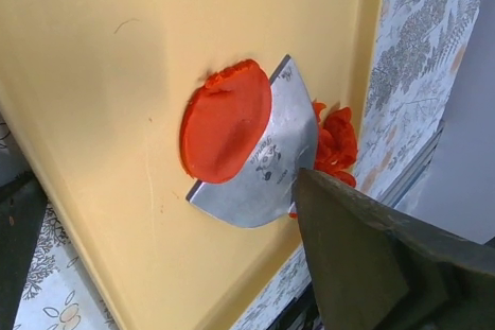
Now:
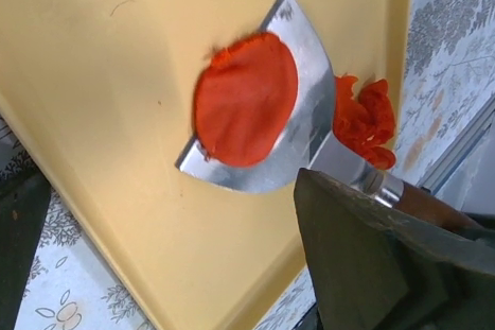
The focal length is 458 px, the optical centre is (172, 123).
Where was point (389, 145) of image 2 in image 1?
[350, 171]
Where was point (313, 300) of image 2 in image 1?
[273, 317]
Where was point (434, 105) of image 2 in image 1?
[388, 139]
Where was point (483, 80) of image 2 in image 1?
[428, 119]
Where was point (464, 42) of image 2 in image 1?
[416, 84]
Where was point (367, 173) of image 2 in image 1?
hidden
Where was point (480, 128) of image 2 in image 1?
[422, 164]
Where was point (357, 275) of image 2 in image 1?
on the gripper
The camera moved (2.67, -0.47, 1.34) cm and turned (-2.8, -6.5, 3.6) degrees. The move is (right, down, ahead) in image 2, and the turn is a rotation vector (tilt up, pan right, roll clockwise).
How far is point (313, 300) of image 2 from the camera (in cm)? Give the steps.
Same point in image 1: (273, 317)
Lens distortion: small
Without the rotation = (273, 317) rotated by (2.8, 6.5, -3.6) degrees = (338, 289)
Parallax in x = 338 - 313 = 25 px
Pixels from centre = 338 - 172 = 166 px
Depth = (focal length × move right - pixels from centre × move ahead) / parallax = (458 × 2.67 - 166 × 1.34) / 25 = (1222.86 - 222.44) / 25 = 1000.42 / 25 = 40.0 cm
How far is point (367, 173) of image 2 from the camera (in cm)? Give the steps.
Same point in image 1: hidden, so can't triangulate
Estimated depth ≈ 23.2 cm
